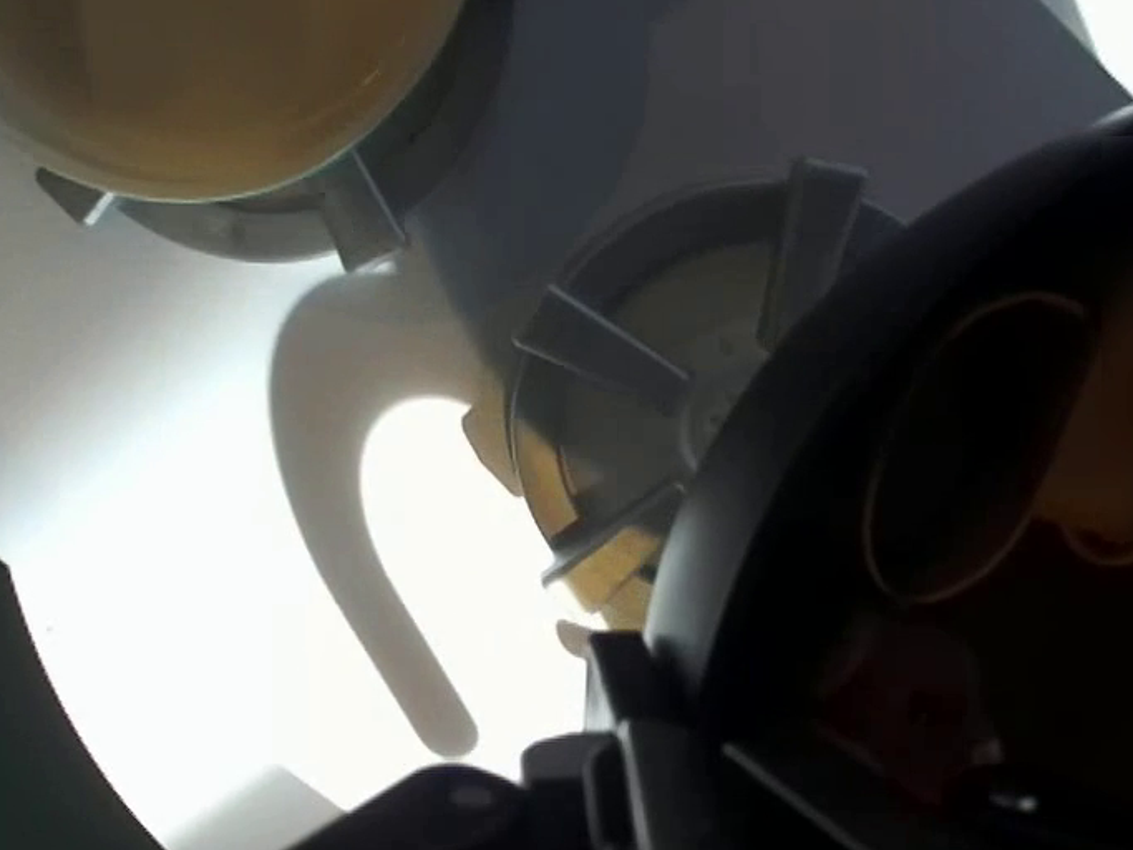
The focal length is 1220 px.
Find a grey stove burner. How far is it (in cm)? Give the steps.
Pixel: (685, 291)
Edges: (537, 521), (778, 180)
Span in pixels = √((778 − 537)² + (521 − 180)²) = 418 px
True span ≈ 11.0 cm
Depth = focal length × true span / span in pixels = 1220 × 11.0 / 418 = 32.1 cm
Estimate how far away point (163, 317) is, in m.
0.337
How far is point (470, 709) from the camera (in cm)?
37.8
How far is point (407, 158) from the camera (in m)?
0.317
